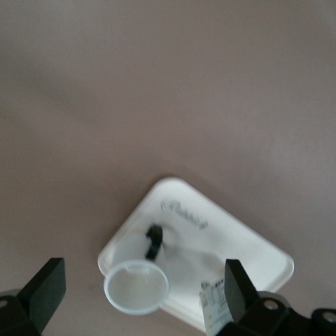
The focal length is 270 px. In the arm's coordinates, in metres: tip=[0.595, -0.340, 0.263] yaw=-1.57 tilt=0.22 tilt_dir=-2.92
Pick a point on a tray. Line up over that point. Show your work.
Tray: at (244, 246)
Going straight down, the gripper lands at: (145, 159)
Offset right in the picture ≈ 0.166 m
Offset up in the picture ≈ -0.163 m
Picture right, in the arm's axes = (cos(yaw), sin(yaw)) = (cos(-1.57), sin(-1.57)) = (0.001, -1.000)
Picture up, in the arm's axes = (-sin(yaw), cos(yaw)) = (1.000, 0.001)
Move = offset right · picture right + offset up · picture up = 0.166 · (0.001, -1.000) + (-0.163) · (1.000, 0.001) = (-0.163, -0.166) m
Target = tip + move = (0.595, -0.340) + (-0.163, -0.166) = (0.432, -0.506) m
Length of the move = √((-0.163)² + (-0.166)²) = 0.233 m
Lined up before the move (within 0.02 m)? 0.233 ≥ 0.02, so no
